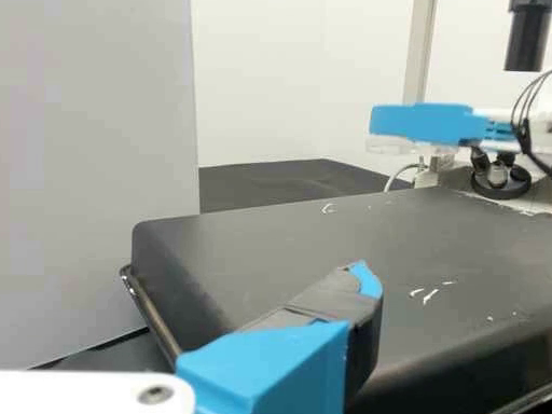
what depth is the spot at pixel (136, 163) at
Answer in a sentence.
In camera coordinates, the spot at pixel (136, 163) has a depth of 16.9 inches.
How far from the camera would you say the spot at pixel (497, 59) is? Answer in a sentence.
The distance from the camera to the spot at pixel (497, 59) comes out to 40.3 inches.
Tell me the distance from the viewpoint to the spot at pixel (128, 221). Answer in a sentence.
The z-distance from the camera to the spot at pixel (128, 221) is 17.2 inches.
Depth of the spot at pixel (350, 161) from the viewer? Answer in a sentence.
The spot at pixel (350, 161) is at a depth of 55.6 inches.
